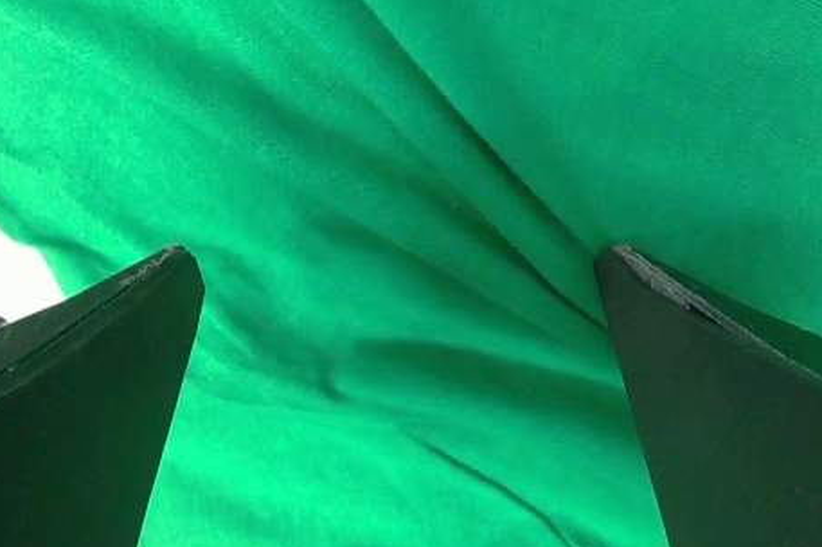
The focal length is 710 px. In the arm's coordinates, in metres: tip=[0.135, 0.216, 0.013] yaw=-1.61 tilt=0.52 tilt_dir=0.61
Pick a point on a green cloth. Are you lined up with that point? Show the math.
Green cloth: at (394, 24)
Where the gripper would land: (414, 240)
Offset right in the picture ≈ -0.005 m
Offset up in the picture ≈ 0.048 m
Picture right, in the arm's axes = (cos(yaw), sin(yaw)) = (cos(-1.61), sin(-1.61)) = (-0.039, -0.999)
Picture up, in the arm's axes = (-sin(yaw), cos(yaw)) = (0.999, -0.039)
Move = offset right × picture right + offset up × picture up = -0.005 × (-0.039, -0.999) + 0.048 × (0.999, -0.039) = (0.048, 0.003) m
New position = tip + move = (0.135, 0.216) + (0.048, 0.003) = (0.183, 0.219) m
Distance to move = √(0.048² + 0.003²) = 0.048 m
Lined up (within 0.02 m)? 0.048 ≥ 0.02, so no
